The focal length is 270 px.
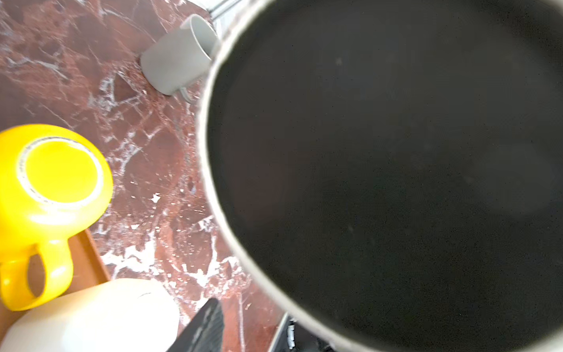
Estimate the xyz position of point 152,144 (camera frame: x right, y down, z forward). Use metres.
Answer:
(-0.194, -0.047, 0.414)

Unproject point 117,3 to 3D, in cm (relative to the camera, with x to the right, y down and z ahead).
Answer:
(-26.9, -26.7, 43.9)

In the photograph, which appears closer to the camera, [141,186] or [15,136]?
[15,136]

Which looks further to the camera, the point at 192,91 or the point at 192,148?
the point at 192,91

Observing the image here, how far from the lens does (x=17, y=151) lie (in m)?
0.180

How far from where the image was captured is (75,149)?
0.211m

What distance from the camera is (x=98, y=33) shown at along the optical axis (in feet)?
1.278

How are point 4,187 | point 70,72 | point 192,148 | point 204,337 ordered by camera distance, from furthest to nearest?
point 192,148, point 70,72, point 4,187, point 204,337

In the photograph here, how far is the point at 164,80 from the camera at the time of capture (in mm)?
442

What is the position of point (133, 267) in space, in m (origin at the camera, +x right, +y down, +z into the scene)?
(-0.174, 0.100, 0.332)

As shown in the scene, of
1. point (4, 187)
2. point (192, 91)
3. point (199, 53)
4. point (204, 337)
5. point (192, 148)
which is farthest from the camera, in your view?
point (192, 91)

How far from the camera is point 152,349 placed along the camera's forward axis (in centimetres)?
20.3

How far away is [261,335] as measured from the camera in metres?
0.493

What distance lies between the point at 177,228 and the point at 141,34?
322 millimetres

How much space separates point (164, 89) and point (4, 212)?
0.327 meters

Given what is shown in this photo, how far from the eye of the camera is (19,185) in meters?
0.175

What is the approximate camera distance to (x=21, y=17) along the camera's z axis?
1.001 ft

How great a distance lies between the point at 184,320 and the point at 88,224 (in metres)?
0.212

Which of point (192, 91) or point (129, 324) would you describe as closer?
point (129, 324)

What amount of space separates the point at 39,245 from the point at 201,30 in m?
0.378

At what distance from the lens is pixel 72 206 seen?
7.75 inches

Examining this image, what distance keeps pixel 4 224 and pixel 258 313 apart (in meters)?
0.408
